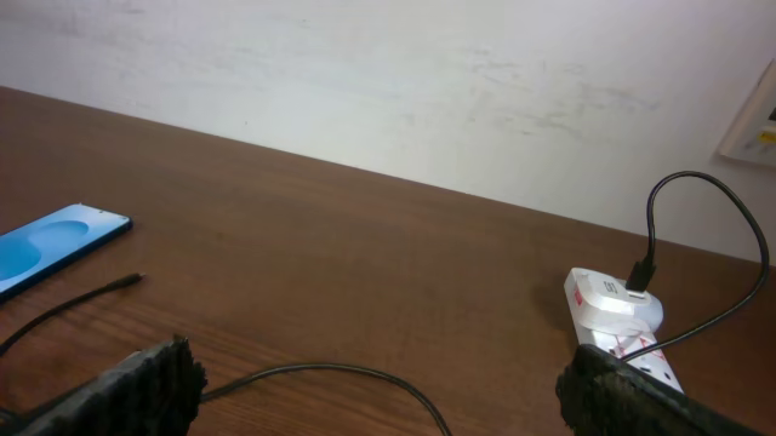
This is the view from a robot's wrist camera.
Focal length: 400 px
the phone near (41, 247) offset from fingertips along pointing direction (m) = 0.232
the phone near (41, 247) left/right of gripper = left
distance camera to the white adapter near (615, 313) (m) = 0.331
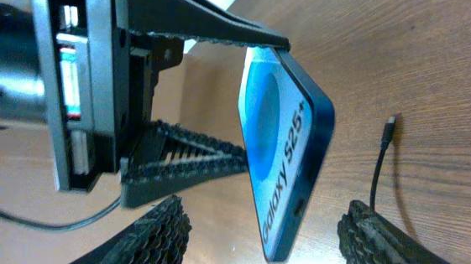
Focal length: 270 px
the phone near (286, 108) offset from fingertips along pointing direction (m) = 0.024
